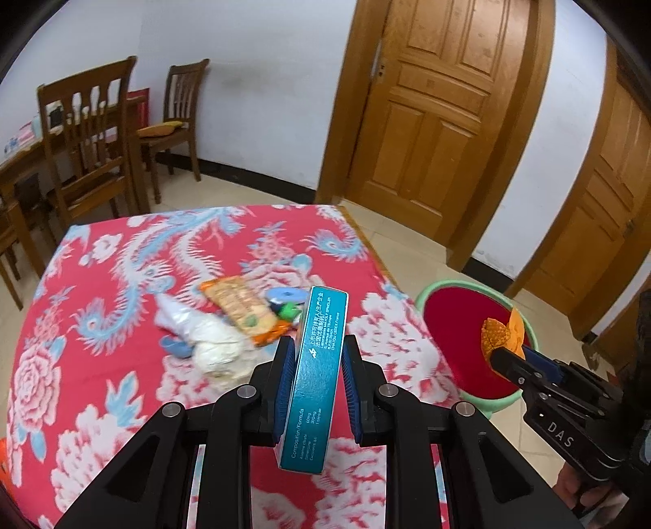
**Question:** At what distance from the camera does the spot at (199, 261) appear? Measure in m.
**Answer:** 0.308

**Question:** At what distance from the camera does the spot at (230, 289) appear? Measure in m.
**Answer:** 0.260

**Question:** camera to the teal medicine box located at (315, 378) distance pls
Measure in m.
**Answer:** 0.099

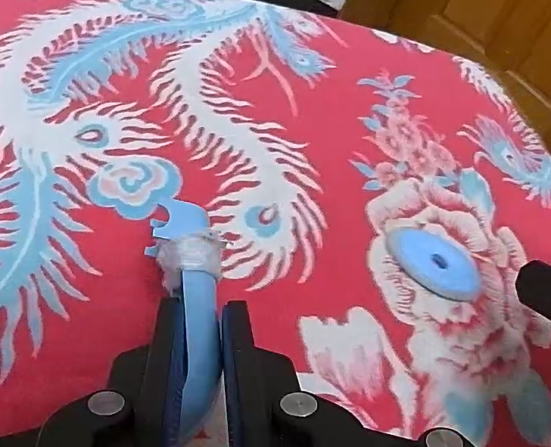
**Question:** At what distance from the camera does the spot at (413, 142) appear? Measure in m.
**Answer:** 0.261

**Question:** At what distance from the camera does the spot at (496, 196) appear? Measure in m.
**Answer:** 0.261

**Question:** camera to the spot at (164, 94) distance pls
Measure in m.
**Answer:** 0.216

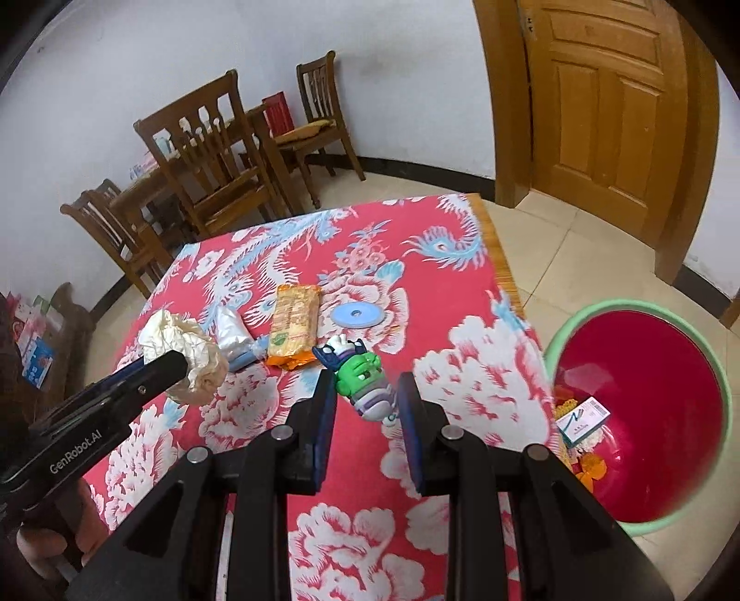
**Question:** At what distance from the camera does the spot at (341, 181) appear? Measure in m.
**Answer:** 1.835

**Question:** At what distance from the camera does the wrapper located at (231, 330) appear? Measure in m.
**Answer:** 0.249

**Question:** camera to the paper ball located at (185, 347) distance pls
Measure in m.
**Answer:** 0.152

